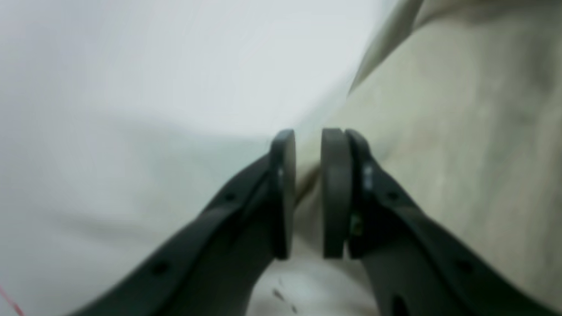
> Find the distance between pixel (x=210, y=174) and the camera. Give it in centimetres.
The camera is 23.2 cm from pixel (x=210, y=174).
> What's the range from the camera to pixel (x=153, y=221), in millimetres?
It's about 259 mm away.
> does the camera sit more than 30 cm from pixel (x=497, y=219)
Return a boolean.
false
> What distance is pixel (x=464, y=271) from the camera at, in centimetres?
5.6 cm.
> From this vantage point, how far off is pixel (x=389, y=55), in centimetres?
Somewhere near 17.6 cm.
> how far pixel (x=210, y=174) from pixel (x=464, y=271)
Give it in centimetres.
Somewhere around 19.7 cm.
